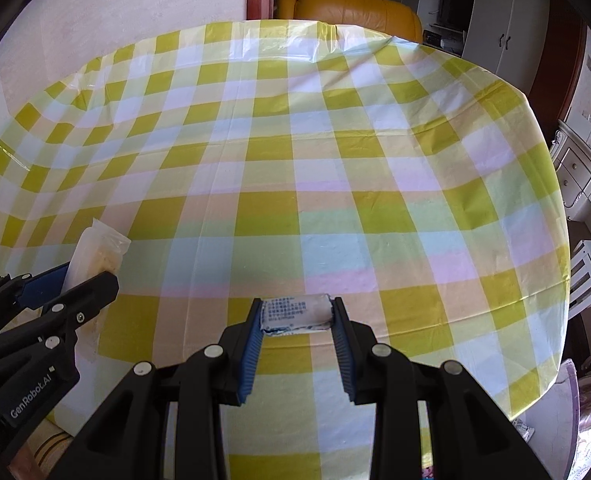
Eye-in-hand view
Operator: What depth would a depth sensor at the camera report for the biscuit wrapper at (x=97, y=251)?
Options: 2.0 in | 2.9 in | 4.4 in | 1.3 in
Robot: 4.4 in
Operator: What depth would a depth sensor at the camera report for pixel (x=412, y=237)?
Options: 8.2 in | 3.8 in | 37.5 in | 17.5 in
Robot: 8.2 in
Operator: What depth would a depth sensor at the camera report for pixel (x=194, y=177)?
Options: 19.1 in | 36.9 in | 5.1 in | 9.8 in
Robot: 9.8 in
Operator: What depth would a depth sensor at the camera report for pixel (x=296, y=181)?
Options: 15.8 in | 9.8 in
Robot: 9.8 in
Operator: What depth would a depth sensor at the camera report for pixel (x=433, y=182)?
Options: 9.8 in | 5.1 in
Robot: 9.8 in
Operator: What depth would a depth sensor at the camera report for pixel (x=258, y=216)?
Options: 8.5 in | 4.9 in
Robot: 8.5 in
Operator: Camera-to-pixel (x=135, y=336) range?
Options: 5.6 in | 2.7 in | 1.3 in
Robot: 5.6 in
